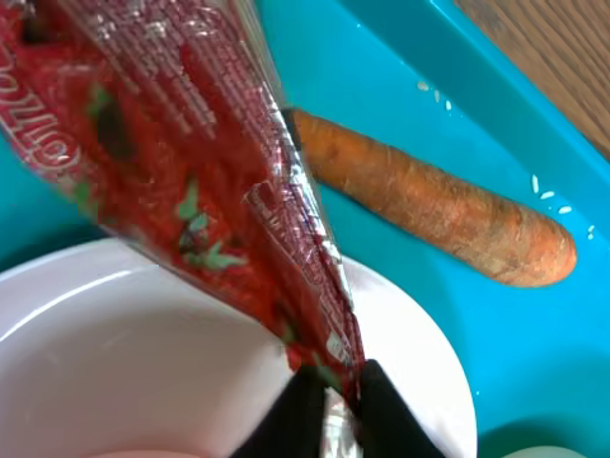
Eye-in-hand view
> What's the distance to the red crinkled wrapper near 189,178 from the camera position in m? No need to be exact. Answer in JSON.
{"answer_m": 0.09}
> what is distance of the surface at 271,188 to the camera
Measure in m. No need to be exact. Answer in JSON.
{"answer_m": 0.09}
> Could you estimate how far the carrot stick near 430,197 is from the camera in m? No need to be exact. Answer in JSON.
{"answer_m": 0.12}
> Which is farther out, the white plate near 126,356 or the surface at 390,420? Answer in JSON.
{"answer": "white plate near 126,356"}
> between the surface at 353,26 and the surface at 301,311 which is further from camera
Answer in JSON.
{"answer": "surface at 353,26"}
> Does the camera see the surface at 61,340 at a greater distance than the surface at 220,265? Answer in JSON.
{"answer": true}
